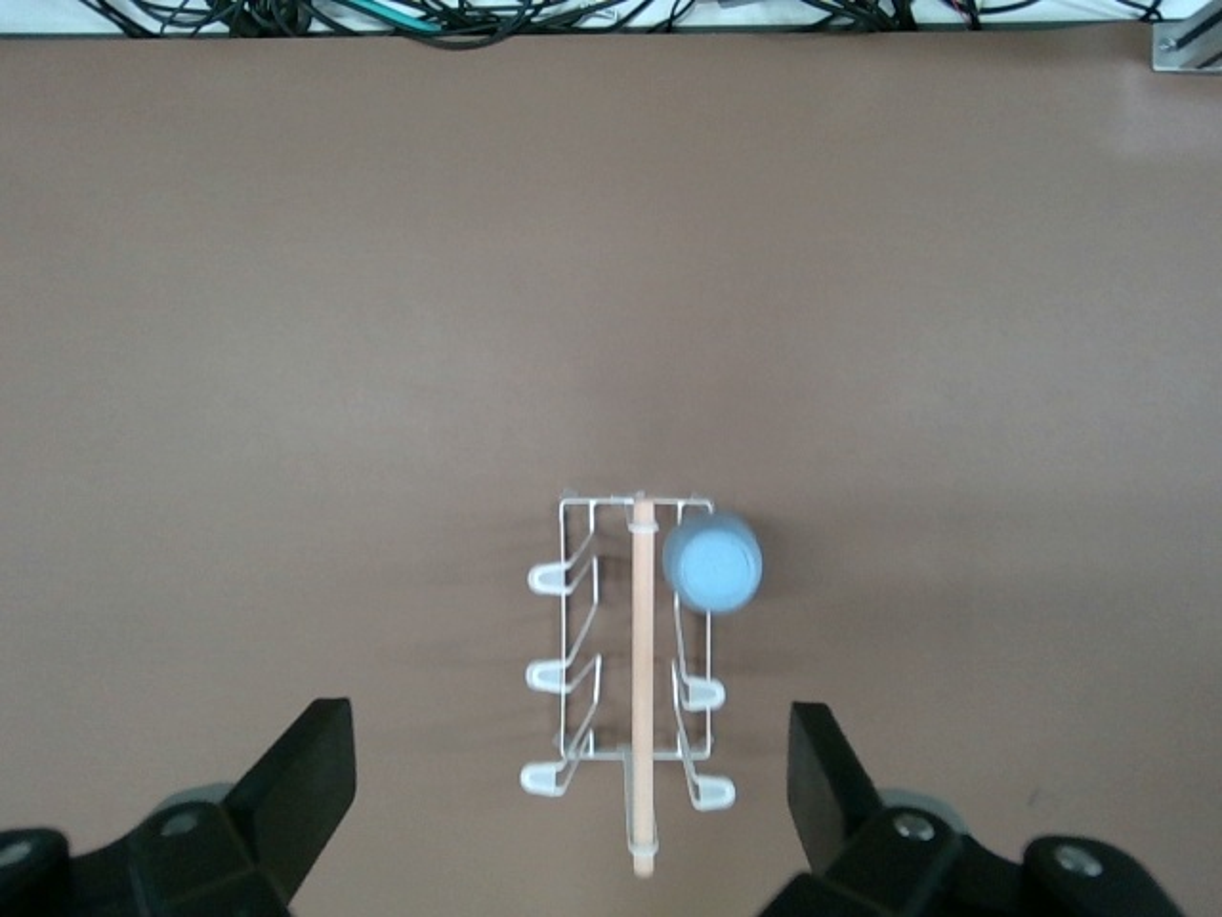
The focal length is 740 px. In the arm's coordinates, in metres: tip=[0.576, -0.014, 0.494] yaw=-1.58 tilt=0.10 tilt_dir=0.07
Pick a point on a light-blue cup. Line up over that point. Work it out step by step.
Light-blue cup: at (711, 553)
Where the gripper would land: (611, 541)
Gap right in the picture ≈ 0.069 m
Gap up in the picture ≈ 0.006 m
Picture right, in the arm's axes = (cos(yaw), sin(yaw)) = (cos(-1.58), sin(-1.58)) = (-0.009, -1.000)
Picture up, in the arm's axes = (-sin(yaw), cos(yaw)) = (1.000, -0.009)
Move = gap right × picture right + gap up × picture up = 0.069 × (-0.009, -1.000) + 0.006 × (1.000, -0.009) = (0.005, -0.069) m
New position = tip + move = (0.576, -0.014) + (0.005, -0.069) = (0.581, -0.083) m
Distance to move = √(0.005² + (-0.069)²) = 0.069 m
Lined up to begin with (within 0.02 m)? 0.069 ≥ 0.02, so no
